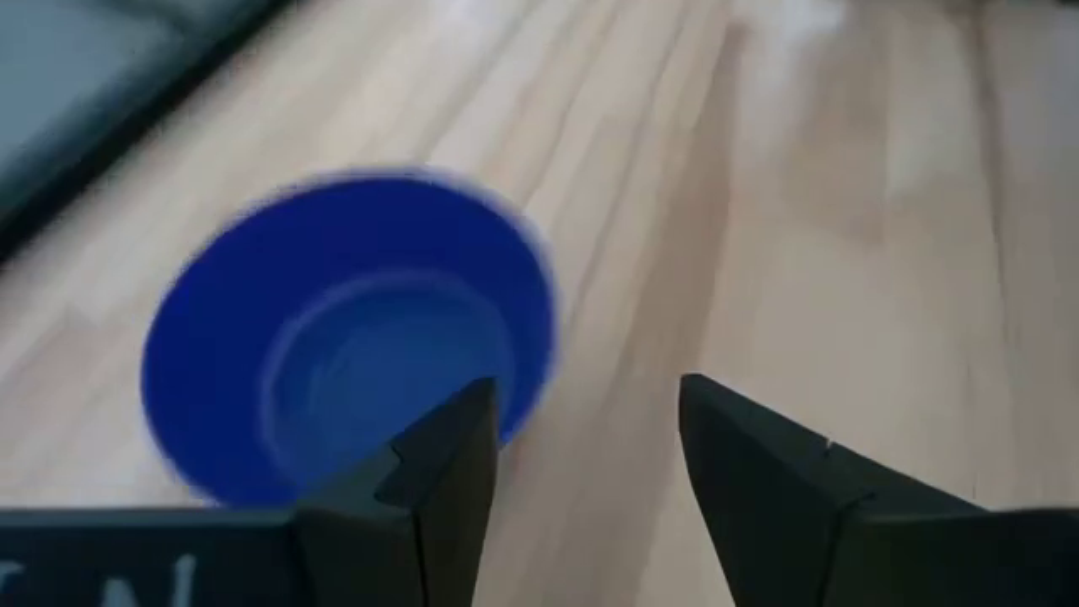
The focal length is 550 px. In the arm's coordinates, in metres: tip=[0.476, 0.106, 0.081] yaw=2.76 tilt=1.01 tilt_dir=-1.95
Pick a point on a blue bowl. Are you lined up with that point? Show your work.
Blue bowl: at (365, 297)
Going straight down, the gripper lands at: (578, 525)
Error right in the picture ≈ -0.081 m
Error up in the picture ≈ 0.085 m
Picture right, in the arm's axes = (cos(yaw), sin(yaw)) = (cos(2.76), sin(2.76)) = (-0.928, 0.372)
Picture up, in the arm's axes = (-sin(yaw), cos(yaw)) = (-0.372, -0.928)
Move = error right × picture right + error up × picture up = -0.081 × (-0.928, 0.372) + 0.085 × (-0.372, -0.928) = (0.044, -0.109) m
Target = tip + move = (0.476, 0.106) + (0.044, -0.109) = (0.520, -0.003) m
Length of the move = √(0.044² + (-0.109)²) = 0.118 m
Lined up (within 0.02 m)? 0.118 ≥ 0.02, so no
